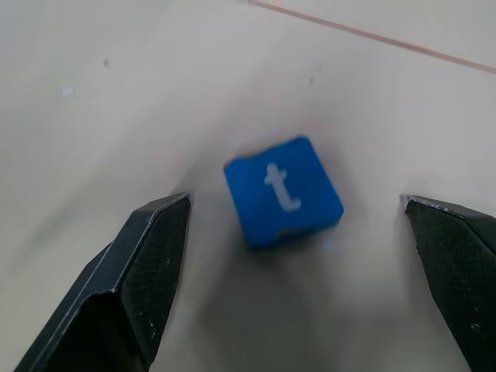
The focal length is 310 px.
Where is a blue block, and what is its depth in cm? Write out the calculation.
Location: (284, 192)
Opposite edges: (236, 208), (327, 177)
Size in the image = √((327 − 236)² + (208 − 177)²) = 96 px
Physical size ≈ 3.0 cm
Distance from the camera = focal length × physical size / size in the image = 310 × 3.0 / 96 = 9.7 cm
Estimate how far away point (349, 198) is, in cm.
10.3
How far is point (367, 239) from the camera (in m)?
0.096
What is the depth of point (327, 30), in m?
0.148
